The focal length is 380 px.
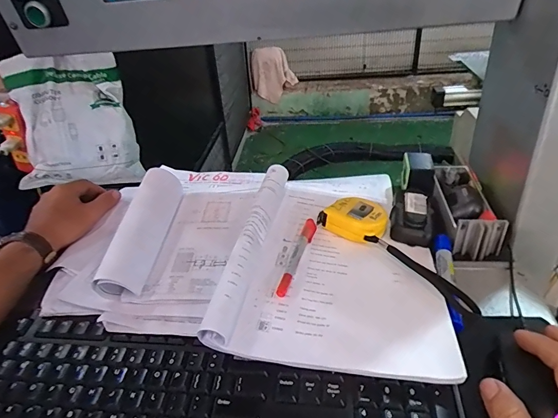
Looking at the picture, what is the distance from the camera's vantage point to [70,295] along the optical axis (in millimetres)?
415

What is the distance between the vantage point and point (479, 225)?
0.427m

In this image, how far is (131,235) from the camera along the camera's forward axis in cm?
45.1

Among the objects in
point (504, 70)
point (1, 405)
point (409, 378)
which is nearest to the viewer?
point (409, 378)

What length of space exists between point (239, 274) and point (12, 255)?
0.270 metres

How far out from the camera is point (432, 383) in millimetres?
303

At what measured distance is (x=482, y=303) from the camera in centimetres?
39.1

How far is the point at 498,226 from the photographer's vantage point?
42.8 centimetres

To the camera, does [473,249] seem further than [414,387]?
Yes

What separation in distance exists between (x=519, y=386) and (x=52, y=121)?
0.875 meters

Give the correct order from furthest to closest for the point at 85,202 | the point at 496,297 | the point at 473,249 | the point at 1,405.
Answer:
the point at 85,202, the point at 473,249, the point at 496,297, the point at 1,405

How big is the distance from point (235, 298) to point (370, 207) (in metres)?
0.211

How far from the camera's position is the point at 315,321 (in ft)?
1.163

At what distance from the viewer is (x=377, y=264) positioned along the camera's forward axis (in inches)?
16.74

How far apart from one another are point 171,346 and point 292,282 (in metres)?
0.132

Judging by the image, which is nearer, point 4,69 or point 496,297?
point 496,297

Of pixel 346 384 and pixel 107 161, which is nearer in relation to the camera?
pixel 346 384

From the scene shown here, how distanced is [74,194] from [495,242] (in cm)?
55.6

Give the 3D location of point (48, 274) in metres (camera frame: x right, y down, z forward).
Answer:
(-0.279, 0.079, 0.459)

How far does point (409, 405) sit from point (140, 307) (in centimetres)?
26.8

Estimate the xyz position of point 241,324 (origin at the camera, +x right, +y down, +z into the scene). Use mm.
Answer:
(-34, 104, 343)

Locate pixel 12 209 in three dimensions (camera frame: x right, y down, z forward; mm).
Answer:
(-704, 1, 1000)

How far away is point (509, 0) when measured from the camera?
1.416 feet
